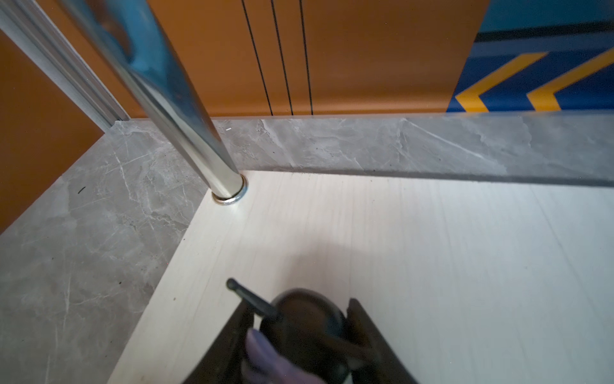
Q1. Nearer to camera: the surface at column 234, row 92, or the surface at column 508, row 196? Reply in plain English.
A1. The surface at column 508, row 196, by the look of it.

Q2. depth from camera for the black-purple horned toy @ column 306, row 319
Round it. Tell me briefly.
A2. Estimated at 7 cm.

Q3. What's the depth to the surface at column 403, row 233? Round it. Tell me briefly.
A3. Maybe 13 cm.

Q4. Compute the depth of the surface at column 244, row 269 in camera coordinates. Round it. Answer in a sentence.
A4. The camera is 14 cm from the surface at column 244, row 269.

